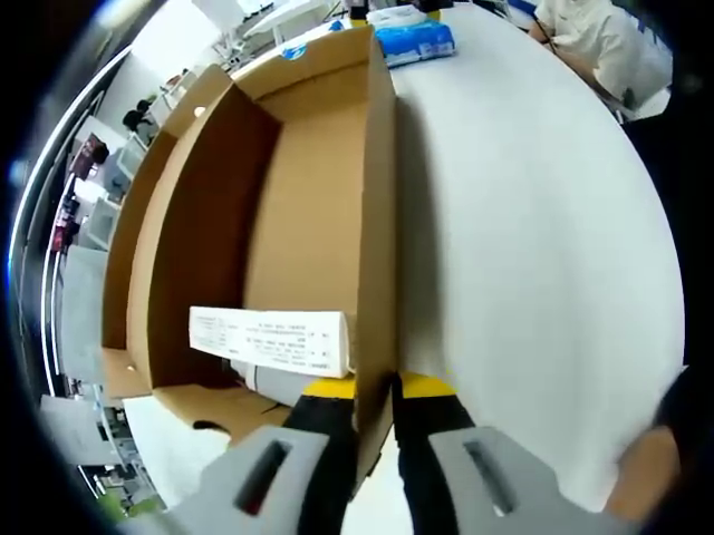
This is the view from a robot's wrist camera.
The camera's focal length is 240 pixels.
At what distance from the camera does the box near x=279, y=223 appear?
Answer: About 0.200m from the camera.
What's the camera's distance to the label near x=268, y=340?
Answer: The camera is 0.102m from the label near x=268, y=340.
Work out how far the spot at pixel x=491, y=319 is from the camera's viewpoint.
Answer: About 0.139m from the camera.
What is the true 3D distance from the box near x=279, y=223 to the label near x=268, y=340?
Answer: They're about 0.129m apart.
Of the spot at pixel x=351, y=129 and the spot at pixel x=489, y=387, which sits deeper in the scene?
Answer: the spot at pixel x=351, y=129
